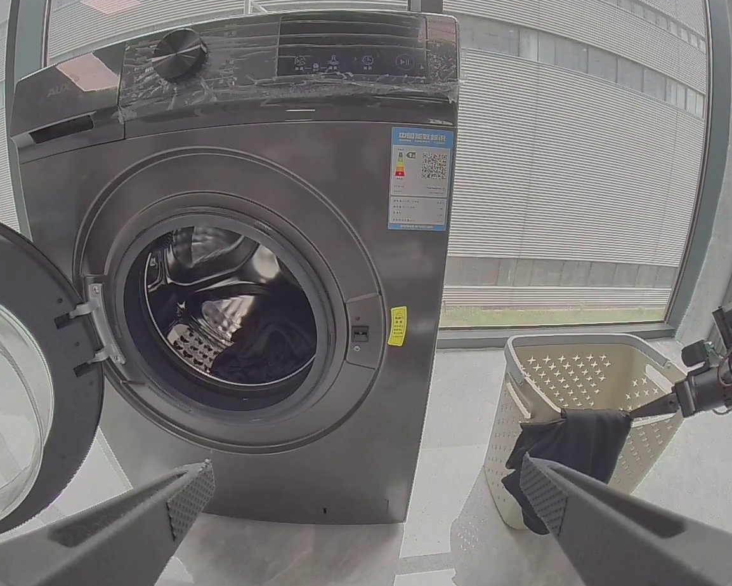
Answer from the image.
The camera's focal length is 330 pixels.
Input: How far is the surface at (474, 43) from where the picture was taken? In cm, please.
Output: 89.9 centimetres.
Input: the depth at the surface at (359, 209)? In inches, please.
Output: 13.8 inches.
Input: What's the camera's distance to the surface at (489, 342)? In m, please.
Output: 1.261 metres.
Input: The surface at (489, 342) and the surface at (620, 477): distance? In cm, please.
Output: 77.1 centimetres.
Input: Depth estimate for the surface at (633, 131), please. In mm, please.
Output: 1025 millimetres.
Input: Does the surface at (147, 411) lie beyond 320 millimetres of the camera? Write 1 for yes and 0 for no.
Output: 1
